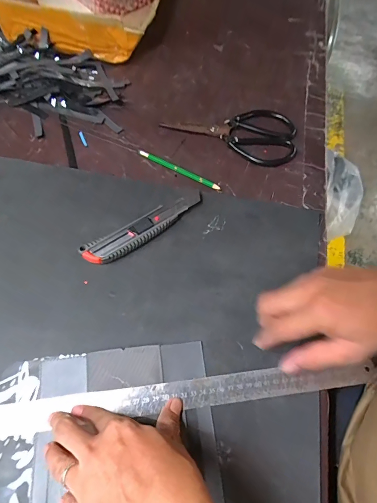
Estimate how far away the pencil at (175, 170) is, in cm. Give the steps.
Edge pixels: (138, 151), (221, 189)
Physical span across the line of sight ≈ 13.6 cm
Apparent span = √((221 − 138)² + (189 − 151)²) = 91 px
Focal length ≈ 320 px
Depth = focal length × physical span ÷ apparent span = 320 × 13.6 ÷ 91 = 47.8 cm
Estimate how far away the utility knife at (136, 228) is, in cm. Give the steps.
Edge pixels: (85, 260), (201, 199)
Physical span across the line of sight ≈ 17.1 cm
Apparent span = √((201 − 85)² + (260 − 199)²) = 131 px
Depth = focal length × physical span ÷ apparent span = 320 × 17.1 ÷ 131 = 41.8 cm
